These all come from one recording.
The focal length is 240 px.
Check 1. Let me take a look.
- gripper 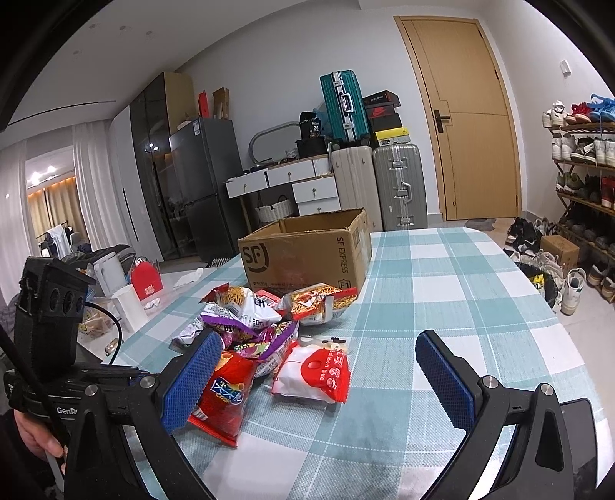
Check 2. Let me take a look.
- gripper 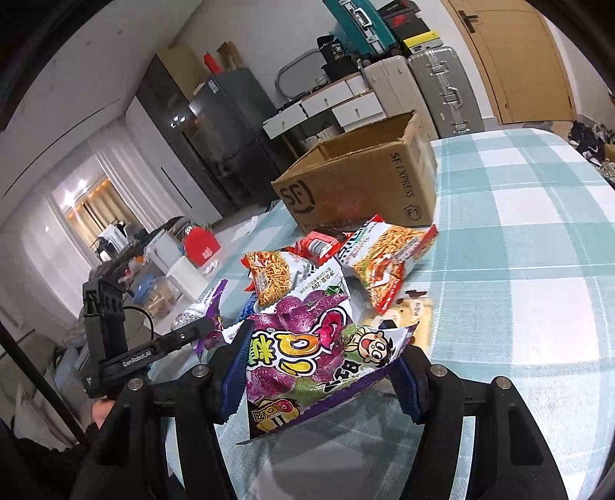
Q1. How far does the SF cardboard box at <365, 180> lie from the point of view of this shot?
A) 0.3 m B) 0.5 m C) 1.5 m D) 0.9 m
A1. A

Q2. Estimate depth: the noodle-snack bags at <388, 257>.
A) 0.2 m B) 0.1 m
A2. A

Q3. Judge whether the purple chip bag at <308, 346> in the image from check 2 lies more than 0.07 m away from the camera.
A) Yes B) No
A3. A

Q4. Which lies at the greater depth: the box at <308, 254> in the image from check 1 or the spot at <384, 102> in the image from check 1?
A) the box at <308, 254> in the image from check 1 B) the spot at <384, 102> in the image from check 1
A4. B

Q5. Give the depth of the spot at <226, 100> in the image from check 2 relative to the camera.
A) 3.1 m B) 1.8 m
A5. B

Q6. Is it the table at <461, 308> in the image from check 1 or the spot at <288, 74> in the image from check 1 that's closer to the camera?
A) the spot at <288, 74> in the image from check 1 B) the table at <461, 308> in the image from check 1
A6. B

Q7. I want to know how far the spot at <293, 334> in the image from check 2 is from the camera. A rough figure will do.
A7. 0.1 m.

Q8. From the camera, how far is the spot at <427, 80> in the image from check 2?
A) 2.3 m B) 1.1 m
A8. B

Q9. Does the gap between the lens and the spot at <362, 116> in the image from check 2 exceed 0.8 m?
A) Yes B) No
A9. A

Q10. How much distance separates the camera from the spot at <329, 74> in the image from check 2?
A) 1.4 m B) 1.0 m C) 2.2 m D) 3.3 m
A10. A

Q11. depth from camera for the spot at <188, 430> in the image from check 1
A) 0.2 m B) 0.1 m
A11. A

